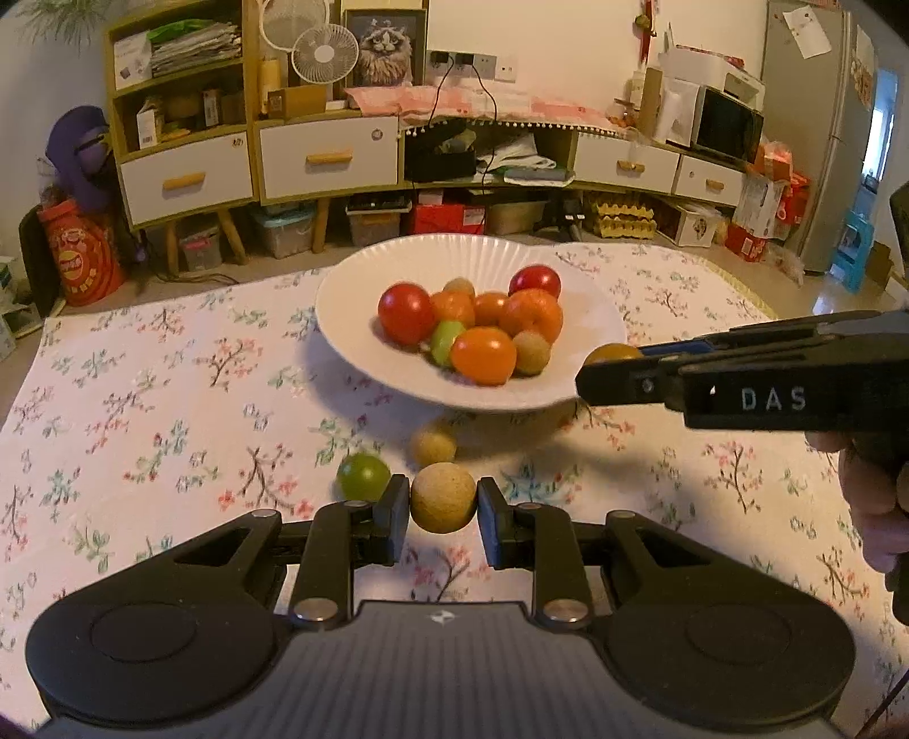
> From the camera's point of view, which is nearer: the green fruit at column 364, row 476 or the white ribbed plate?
the green fruit
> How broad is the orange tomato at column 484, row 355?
1.4 inches
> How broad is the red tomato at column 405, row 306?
1.3 inches
